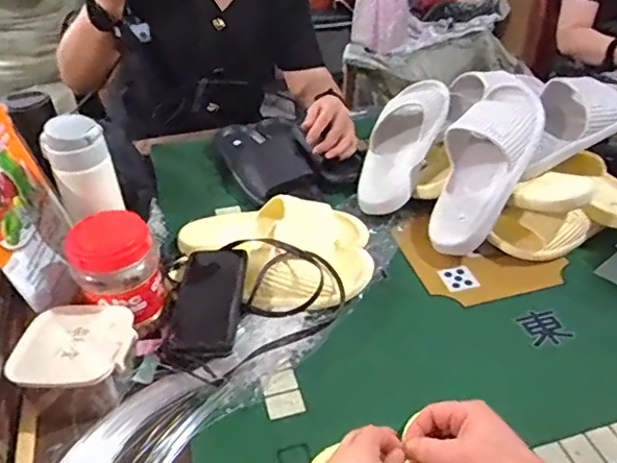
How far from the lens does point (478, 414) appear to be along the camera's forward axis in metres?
0.490

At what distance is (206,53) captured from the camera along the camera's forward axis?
121.5 centimetres

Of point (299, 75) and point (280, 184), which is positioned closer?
point (280, 184)

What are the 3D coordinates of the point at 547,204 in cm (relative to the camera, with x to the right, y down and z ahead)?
(33.4, -3.7, 79.4)

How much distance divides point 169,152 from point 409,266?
1.654 ft

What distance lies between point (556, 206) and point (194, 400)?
0.540 meters

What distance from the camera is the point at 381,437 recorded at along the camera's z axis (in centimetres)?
50.2

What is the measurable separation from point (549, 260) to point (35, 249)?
0.669 metres

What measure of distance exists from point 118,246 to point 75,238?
1.76 inches

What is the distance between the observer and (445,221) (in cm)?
82.2

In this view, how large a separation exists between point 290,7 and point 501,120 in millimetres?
631

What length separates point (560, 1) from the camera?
1509mm

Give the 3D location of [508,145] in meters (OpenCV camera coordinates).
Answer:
(0.280, -0.121, 0.800)

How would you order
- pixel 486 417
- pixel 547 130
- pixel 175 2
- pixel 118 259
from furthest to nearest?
pixel 175 2
pixel 547 130
pixel 118 259
pixel 486 417

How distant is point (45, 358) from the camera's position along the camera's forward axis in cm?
60.4

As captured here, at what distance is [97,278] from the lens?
65.8 cm

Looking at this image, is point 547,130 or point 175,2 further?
point 175,2

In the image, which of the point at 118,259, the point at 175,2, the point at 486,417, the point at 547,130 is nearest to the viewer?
the point at 486,417

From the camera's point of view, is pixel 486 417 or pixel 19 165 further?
pixel 19 165

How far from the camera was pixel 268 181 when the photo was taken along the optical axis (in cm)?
92.3

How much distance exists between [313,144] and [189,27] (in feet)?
1.445

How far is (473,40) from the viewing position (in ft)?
4.846

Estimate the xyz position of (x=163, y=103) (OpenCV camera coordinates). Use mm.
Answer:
(-309, -272, 1255)
